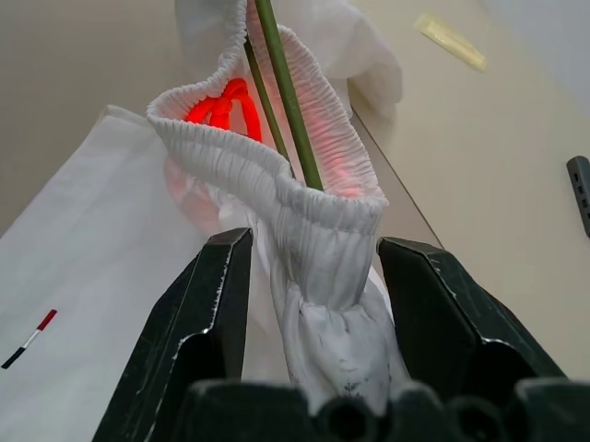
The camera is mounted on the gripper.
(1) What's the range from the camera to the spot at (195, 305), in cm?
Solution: Looks like 6.3 centimetres.
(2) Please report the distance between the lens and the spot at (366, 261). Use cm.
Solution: About 8.0 centimetres.
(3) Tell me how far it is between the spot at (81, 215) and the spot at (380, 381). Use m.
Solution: 0.252 metres or so.
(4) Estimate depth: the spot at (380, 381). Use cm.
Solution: 7.4 centimetres, roughly.
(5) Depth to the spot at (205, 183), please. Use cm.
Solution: Estimated at 13.1 centimetres.
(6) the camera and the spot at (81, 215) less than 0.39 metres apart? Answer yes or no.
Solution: yes
